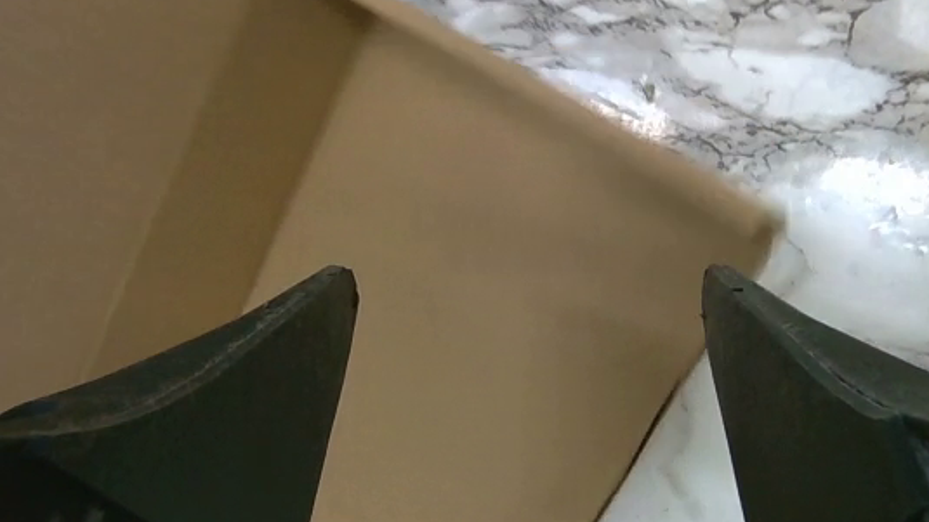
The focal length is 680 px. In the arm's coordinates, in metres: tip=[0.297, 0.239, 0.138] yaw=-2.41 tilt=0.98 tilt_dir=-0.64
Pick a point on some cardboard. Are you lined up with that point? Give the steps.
Cardboard: at (230, 120)
Spot straight below the gripper: (620, 267)
Error right in the picture ≈ -0.133 m
Error up in the picture ≈ 0.054 m
Picture right, in the arm's axes = (cos(yaw), sin(yaw)) = (cos(-2.41), sin(-2.41)) = (-0.744, -0.668)
Picture up, in the arm's axes = (-sin(yaw), cos(yaw)) = (0.668, -0.744)
Move = error right × picture right + error up × picture up = -0.133 × (-0.744, -0.668) + 0.054 × (0.668, -0.744) = (0.135, 0.049) m
Target = tip + move = (0.297, 0.239) + (0.135, 0.049) = (0.432, 0.288) m
Distance to move = √(0.135² + 0.049²) = 0.144 m
Lined up (within 0.02 m)? 0.144 ≥ 0.02, so no
